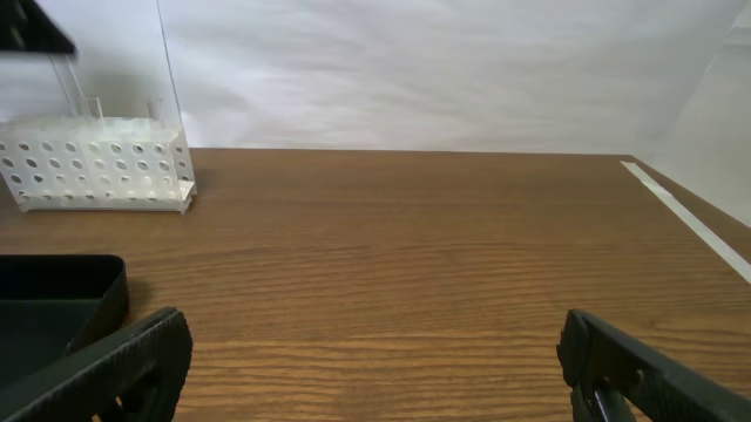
What's the straight-line gap from fingertip to the white rack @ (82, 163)? I need it in millimeters. Digits only.
Answer:
450
how far is the hand from the tray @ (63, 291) at the finger tips
I need it in millimeters. Digits only.
Answer:
340
